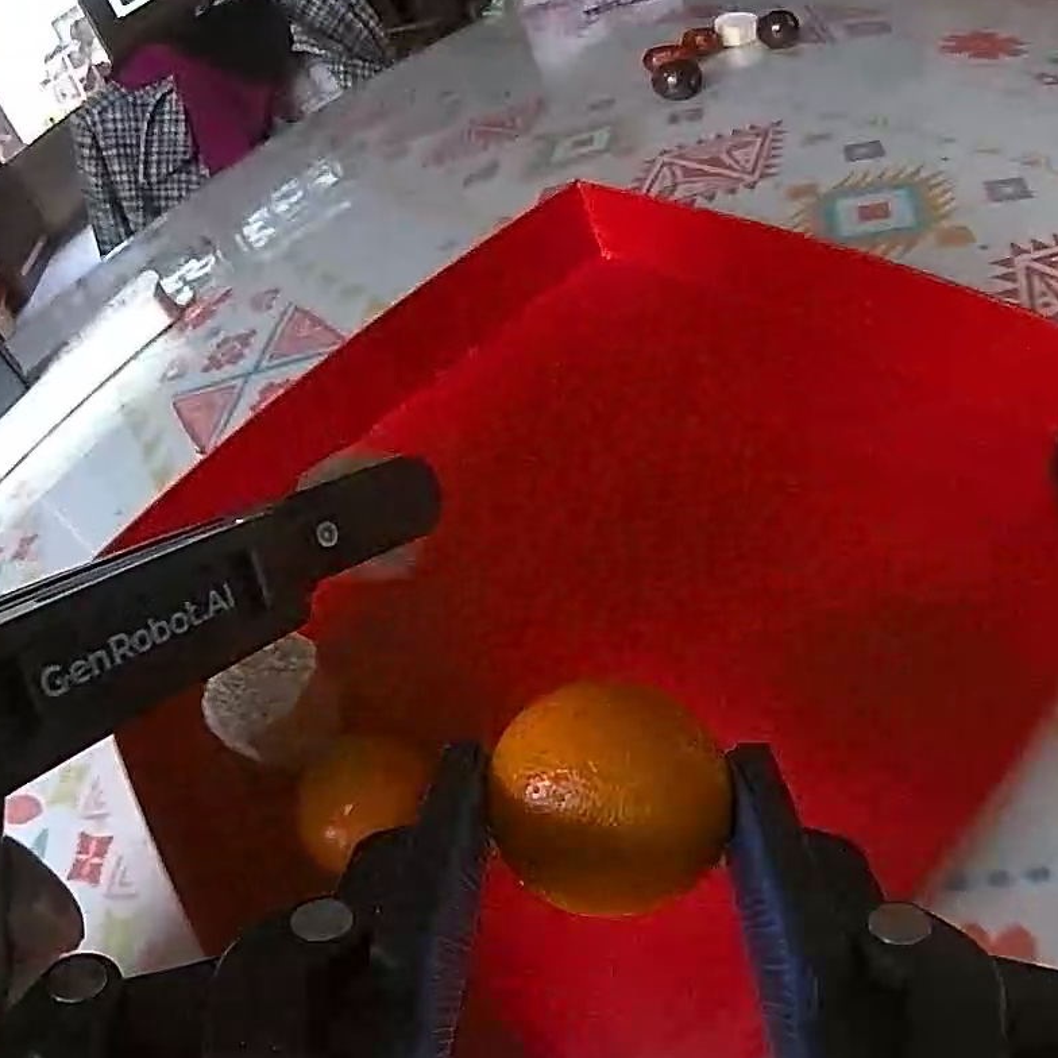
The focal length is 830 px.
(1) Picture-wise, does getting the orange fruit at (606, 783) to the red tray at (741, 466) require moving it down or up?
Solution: Up.
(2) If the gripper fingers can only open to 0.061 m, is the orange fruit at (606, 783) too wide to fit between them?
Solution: No.
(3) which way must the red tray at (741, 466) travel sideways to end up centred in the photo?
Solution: Left.
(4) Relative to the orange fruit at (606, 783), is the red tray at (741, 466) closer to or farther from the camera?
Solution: Farther.
